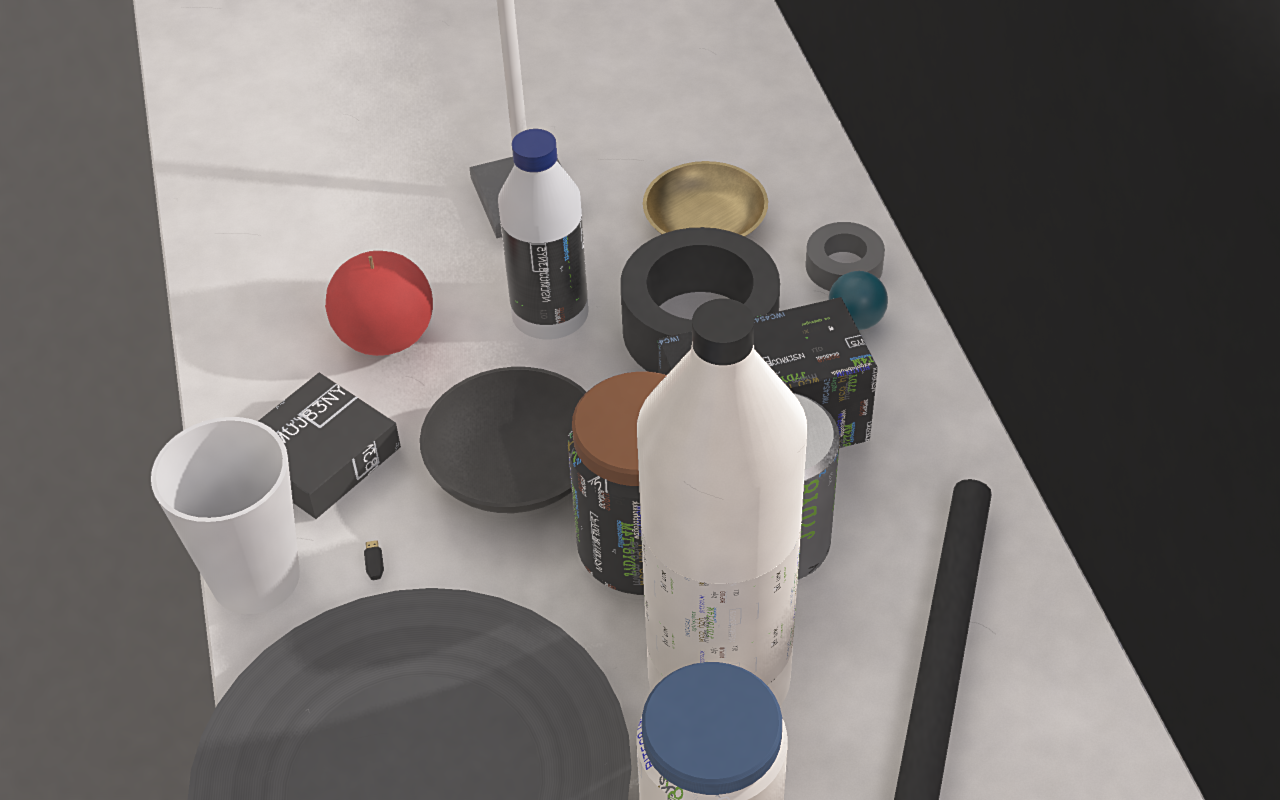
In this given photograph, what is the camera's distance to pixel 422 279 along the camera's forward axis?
48.58 inches

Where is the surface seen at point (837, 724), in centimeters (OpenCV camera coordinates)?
(11.9, 19.5, 104.5)

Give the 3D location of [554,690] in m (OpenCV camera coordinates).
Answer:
(-0.052, 0.176, 1.052)

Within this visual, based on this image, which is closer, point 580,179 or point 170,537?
point 580,179

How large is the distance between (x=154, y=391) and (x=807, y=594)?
1300 millimetres

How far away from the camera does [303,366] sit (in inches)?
49.38

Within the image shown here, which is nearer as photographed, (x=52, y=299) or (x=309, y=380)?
(x=309, y=380)

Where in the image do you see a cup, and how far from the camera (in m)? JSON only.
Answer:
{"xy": [225, 484], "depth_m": 1.105}

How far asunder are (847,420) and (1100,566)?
0.703 meters

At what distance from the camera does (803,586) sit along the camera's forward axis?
3.652 ft

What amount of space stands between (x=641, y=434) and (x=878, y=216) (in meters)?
0.512

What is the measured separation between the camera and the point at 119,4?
2738 mm

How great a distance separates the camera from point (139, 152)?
2.496 metres

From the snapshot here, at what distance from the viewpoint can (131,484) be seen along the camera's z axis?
2085 mm

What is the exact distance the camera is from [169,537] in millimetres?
2030

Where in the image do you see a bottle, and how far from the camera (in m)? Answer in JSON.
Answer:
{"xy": [721, 505], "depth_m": 0.877}

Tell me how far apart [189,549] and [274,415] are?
0.151 meters

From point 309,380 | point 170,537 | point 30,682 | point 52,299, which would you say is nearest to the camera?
point 309,380

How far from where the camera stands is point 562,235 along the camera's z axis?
3.921ft
